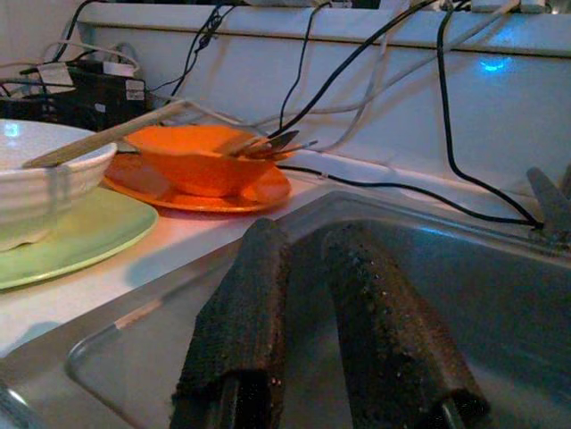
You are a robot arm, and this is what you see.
Comparing the surface at <492, 253> and the surface at <356, 164>, the smaller distance from the camera belongs to the surface at <492, 253>.
The estimated depth of the surface at <172, 373> from the camera is one hundred sixty-six millimetres.
Measured from the camera, the surface at <232, 30> is five hundred sixty-four millimetres away.
The offset in depth of the surface at <125, 246> relative to the surface at <32, 339> is seventy-five millimetres.
distance from the surface at <32, 339> to the surface at <356, 164> is roughly four hundred forty-one millimetres
